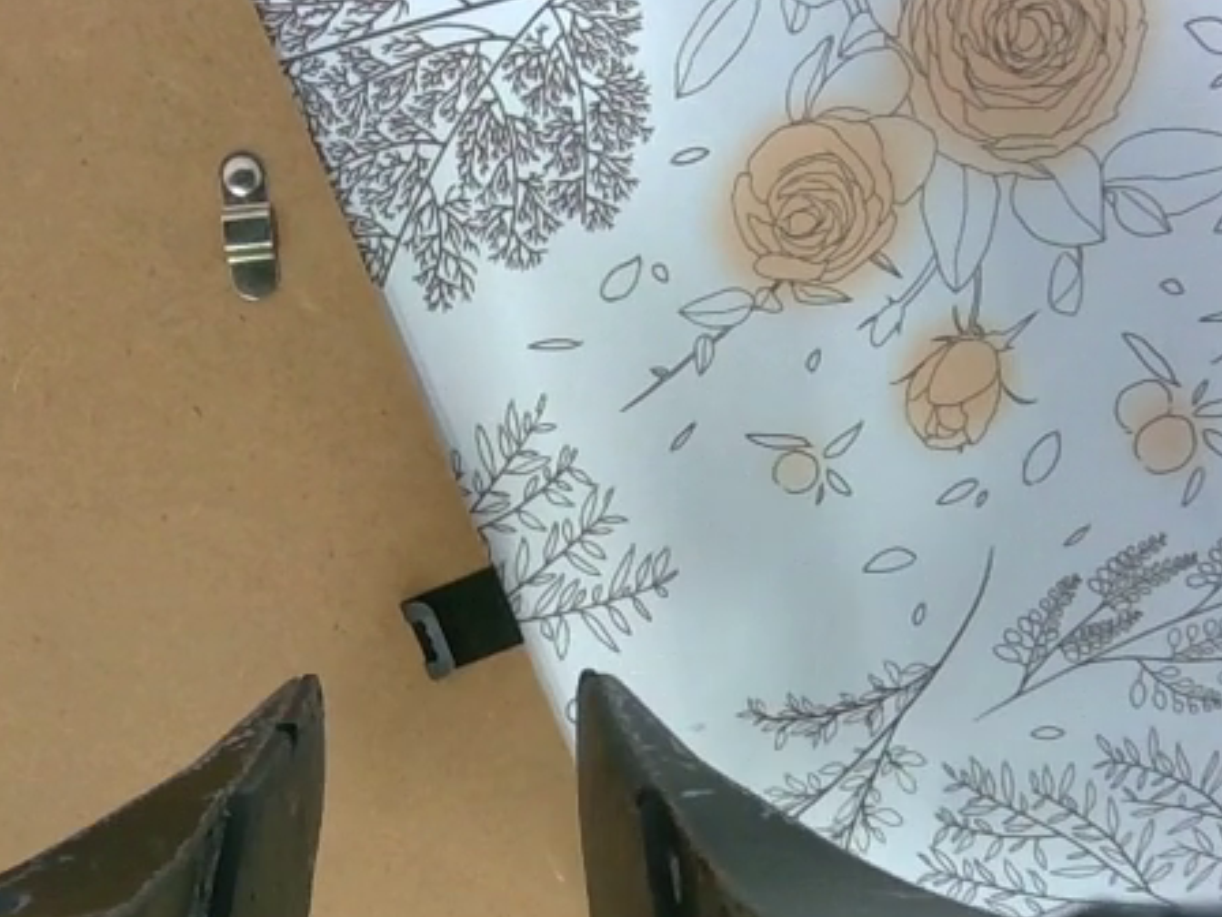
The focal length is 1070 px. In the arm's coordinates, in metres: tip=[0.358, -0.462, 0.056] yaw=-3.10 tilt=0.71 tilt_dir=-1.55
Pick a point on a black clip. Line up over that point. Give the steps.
Black clip: pixel (459, 620)
Going straight down, the gripper lands at: (445, 648)
Error right in the picture ≈ 0.002 m
Error up in the picture ≈ 0.005 m
Picture right, in the arm's axes = (cos(yaw), sin(yaw)) = (cos(-3.10), sin(-3.10)) = (-0.999, -0.042)
Picture up, in the arm's axes = (-sin(yaw), cos(yaw)) = (0.042, -0.999)
Move = error right × picture right + error up × picture up = 0.002 × (-0.999, -0.042) + 0.005 × (0.042, -0.999) = (-0.002, -0.005) m
Goal = tip + move = (0.358, -0.462) + (-0.002, -0.005) = (0.356, -0.467) m
Length of the move = √((-0.002)² + (-0.005)²) = 0.005 m
Lined up before moving (within 0.02 m)? 0.005 < 0.02, so yes
